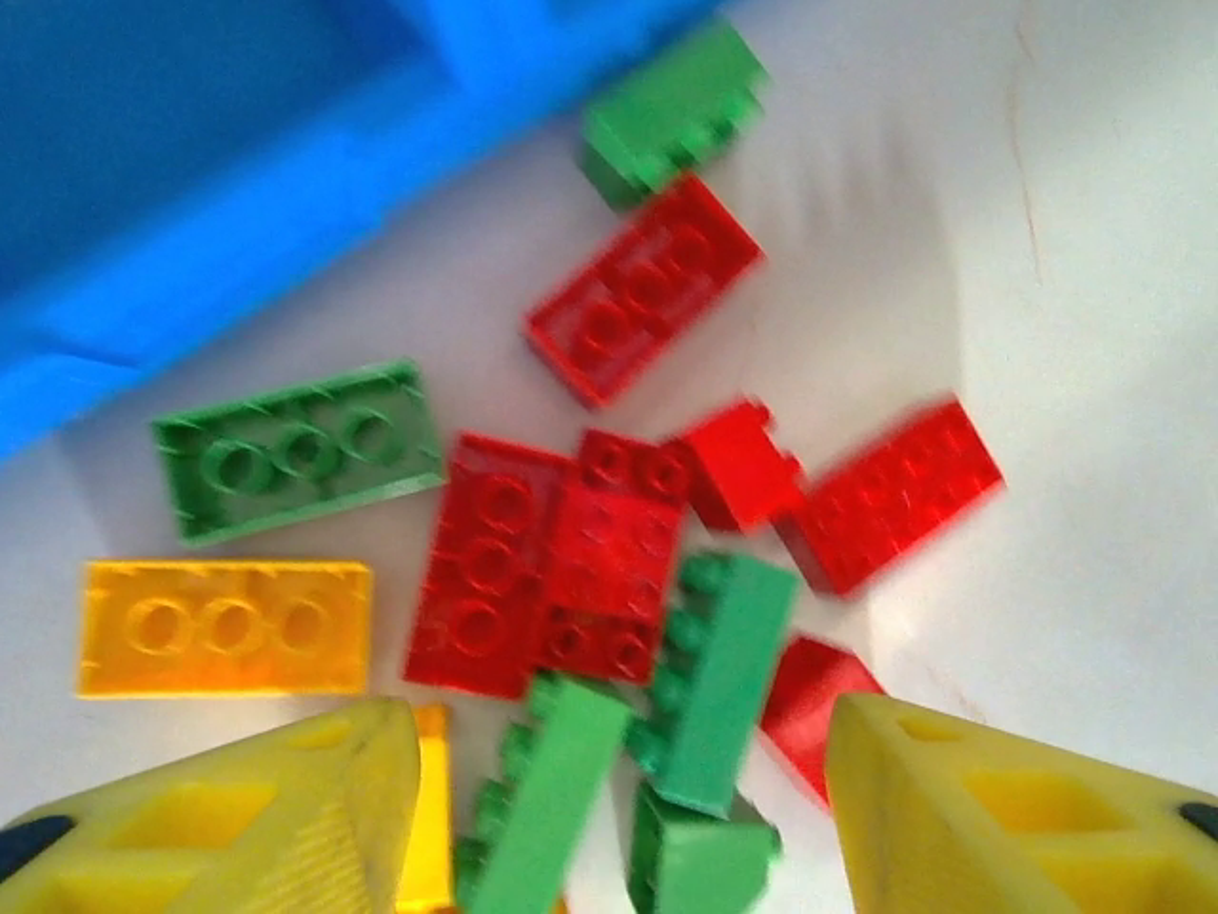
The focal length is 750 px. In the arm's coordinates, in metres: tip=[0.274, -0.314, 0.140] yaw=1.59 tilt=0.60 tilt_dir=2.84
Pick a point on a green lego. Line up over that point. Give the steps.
Green lego: pixel (339, 442)
Spot straight below the gripper: (541, 638)
Gap right in the image ~ -0.050 m
Gap up in the image ~ 0.050 m
Image right, in the arm's axes = (cos(yaw), sin(yaw)) = (cos(1.59), sin(1.59)) = (-0.019, 1.000)
Image up, in the arm's axes = (-sin(yaw), cos(yaw)) = (-1.000, -0.019)
Move = gap right * image right + gap up * image up = -0.050 * (-0.019, 1.000) + 0.050 * (-1.000, -0.019) = (-0.049, -0.051) m
Target = tip + move = (0.274, -0.314) + (-0.049, -0.051) = (0.225, -0.365) m
Length of the move = sqrt((-0.049)**2 + (-0.051)**2) = 0.071 m
Lined up before the move (within 0.02 m)? 0.071 >= 0.02, so no
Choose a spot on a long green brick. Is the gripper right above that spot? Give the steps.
Long green brick: pixel (530, 814)
Spot straight below the gripper: (541, 638)
Gap right in the image ~ -0.004 m
Gap up in the image ~ -0.040 m
Image right, in the arm's axes = (cos(yaw), sin(yaw)) = (cos(1.59), sin(1.59)) = (-0.019, 1.000)
Image up, in the arm's axes = (-sin(yaw), cos(yaw)) = (-1.000, -0.019)
Move = gap right * image right + gap up * image up = -0.004 * (-0.019, 1.000) + (-0.040) * (-1.000, -0.019) = (0.040, -0.003) m
Target = tip + move = (0.274, -0.314) + (0.040, -0.003) = (0.314, -0.317) m
Length of the move = sqrt(0.040**2 + (-0.003)**2) = 0.040 m
Lined up (within 0.02 m)? 0.040 >= 0.02, so no
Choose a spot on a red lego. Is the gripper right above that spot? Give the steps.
Red lego: pixel (661, 275)
Spot straight below the gripper: (541, 638)
Gap right in the image ~ 0.033 m
Gap up in the image ~ 0.095 m
Image right, in the arm's axes = (cos(yaw), sin(yaw)) = (cos(1.59), sin(1.59)) = (-0.019, 1.000)
Image up, in the arm's axes = (-sin(yaw), cos(yaw)) = (-1.000, -0.019)
Move = gap right * image right + gap up * image up = 0.033 * (-0.019, 1.000) + 0.095 * (-1.000, -0.019) = (-0.096, 0.031) m
Target = tip + move = (0.274, -0.314) + (-0.096, 0.031) = (0.178, -0.283) m
Length of the move = sqrt((-0.096)**2 + 0.031**2) = 0.101 m
Lined up (within 0.02 m)? 0.101 >= 0.02, so no
